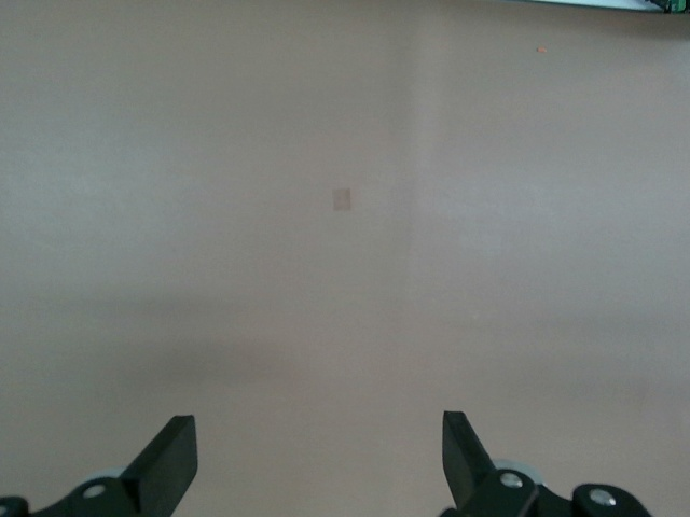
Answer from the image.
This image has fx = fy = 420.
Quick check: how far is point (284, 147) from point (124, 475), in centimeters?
around 49.8 centimeters

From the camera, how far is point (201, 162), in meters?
around 0.560 meters

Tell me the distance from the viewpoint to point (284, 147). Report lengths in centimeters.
around 56.3 centimeters

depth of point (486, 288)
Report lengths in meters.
around 0.583 meters

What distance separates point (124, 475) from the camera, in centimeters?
around 11.4 centimeters

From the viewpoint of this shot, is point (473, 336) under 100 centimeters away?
yes

